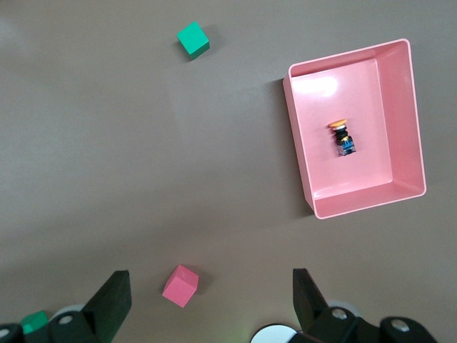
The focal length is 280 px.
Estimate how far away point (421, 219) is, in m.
0.696
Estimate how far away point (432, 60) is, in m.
0.629
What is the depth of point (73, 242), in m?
0.686
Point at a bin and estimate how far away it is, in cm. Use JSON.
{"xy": [300, 143], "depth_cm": 59.0}
